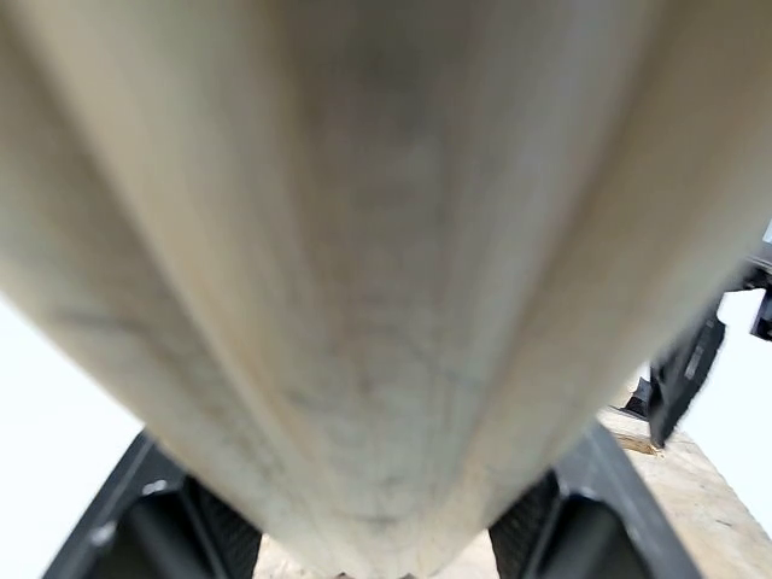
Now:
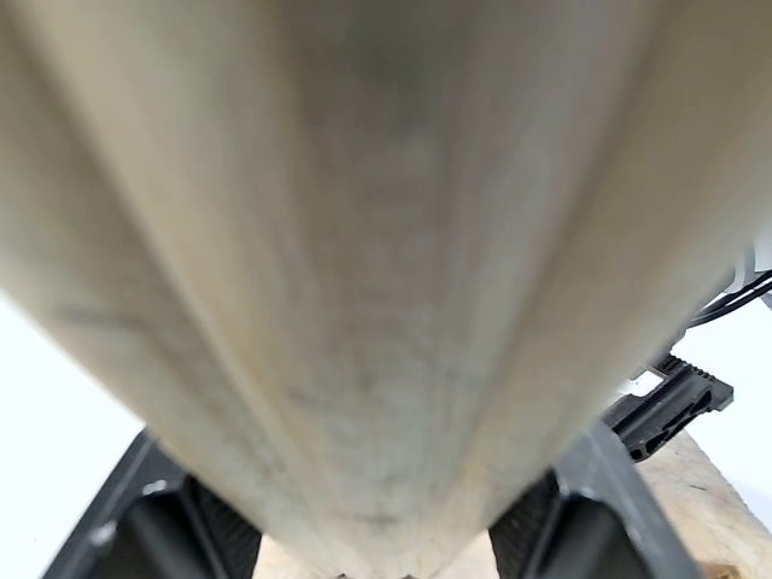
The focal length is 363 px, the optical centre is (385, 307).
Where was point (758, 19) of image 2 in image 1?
out of view
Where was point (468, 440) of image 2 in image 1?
moved
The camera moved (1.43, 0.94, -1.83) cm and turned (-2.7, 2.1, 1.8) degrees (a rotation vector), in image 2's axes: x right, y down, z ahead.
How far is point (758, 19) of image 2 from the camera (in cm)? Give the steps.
Same point in image 1: out of view, so can't triangulate
Estimated depth ≈ 3.4 cm
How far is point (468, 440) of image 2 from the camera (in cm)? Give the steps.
Same point in image 1: it moved, so can't triangulate
Estimated depth ≈ 5.5 cm
